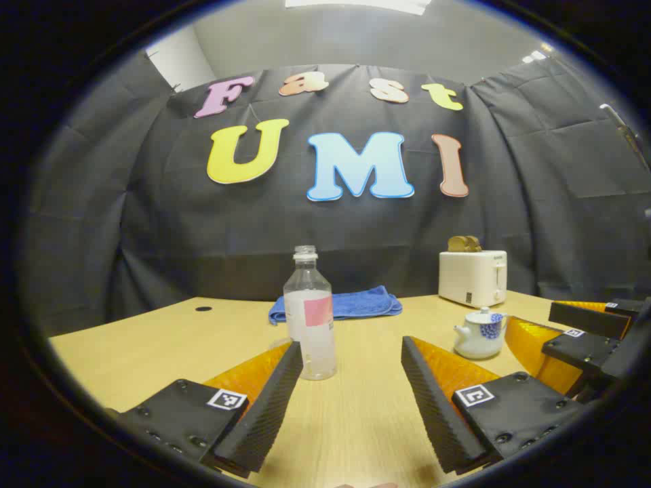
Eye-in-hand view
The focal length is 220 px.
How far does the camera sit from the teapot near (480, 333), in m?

0.222m

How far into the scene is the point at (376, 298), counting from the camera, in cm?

60.3cm

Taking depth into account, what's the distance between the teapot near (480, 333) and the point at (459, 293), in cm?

35.7cm

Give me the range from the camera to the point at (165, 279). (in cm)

73.9cm

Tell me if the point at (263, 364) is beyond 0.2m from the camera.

no

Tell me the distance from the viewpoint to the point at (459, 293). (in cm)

53.3cm

